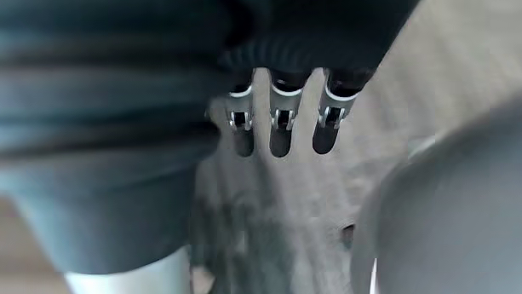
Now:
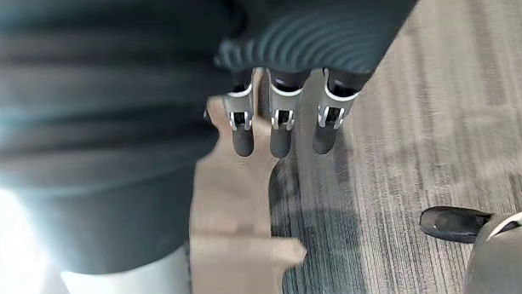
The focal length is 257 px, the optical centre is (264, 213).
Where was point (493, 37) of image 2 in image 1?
hidden
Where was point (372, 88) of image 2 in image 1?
hidden
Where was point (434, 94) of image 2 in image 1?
hidden
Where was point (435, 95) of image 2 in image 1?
hidden
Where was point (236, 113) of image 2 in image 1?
on the gripper
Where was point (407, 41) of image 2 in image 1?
hidden
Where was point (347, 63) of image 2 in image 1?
on the gripper
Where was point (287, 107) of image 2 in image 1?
on the gripper
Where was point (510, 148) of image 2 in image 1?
[392, 162]
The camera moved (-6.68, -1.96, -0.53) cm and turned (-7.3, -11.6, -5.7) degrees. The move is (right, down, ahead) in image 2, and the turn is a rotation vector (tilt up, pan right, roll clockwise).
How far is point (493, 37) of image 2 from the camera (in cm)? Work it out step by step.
In image 1: hidden, so can't triangulate
Estimated depth ≈ 49.8 cm
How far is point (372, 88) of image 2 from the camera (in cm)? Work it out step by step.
In image 1: hidden, so can't triangulate
Estimated depth ≈ 60.0 cm
